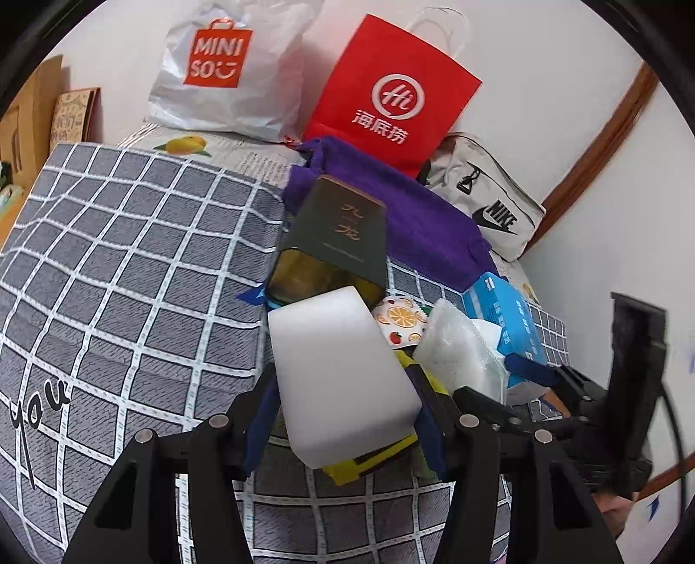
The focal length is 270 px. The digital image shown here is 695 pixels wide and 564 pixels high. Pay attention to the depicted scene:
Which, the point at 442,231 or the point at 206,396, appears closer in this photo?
the point at 206,396

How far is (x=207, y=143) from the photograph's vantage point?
0.295 m

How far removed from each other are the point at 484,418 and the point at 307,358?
0.113 metres

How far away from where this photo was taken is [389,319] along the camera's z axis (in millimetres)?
234

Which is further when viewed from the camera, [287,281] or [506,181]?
[506,181]

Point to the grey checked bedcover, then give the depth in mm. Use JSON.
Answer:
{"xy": [130, 282], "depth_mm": 154}

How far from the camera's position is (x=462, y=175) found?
1.484ft

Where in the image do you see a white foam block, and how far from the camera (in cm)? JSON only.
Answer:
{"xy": [339, 369], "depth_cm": 10.4}

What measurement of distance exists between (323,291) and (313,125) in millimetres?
355

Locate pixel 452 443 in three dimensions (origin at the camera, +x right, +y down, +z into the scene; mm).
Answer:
(34, 43, 69)

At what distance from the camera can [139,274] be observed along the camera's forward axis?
0.161 m

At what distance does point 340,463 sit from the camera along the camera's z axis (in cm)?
11.6

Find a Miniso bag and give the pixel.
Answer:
(217, 74)

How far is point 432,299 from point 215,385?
0.835 feet

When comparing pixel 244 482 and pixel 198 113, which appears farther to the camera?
pixel 198 113

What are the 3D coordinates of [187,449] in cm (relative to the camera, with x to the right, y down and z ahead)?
(-4.9, 4.7, 6.5)

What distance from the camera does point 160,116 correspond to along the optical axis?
0.266 metres

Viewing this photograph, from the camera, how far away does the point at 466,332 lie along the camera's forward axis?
218 mm

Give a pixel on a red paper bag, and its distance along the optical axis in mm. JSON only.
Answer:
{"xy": [391, 96], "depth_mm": 335}

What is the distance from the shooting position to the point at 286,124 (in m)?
0.356

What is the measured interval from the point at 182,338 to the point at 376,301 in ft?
0.456
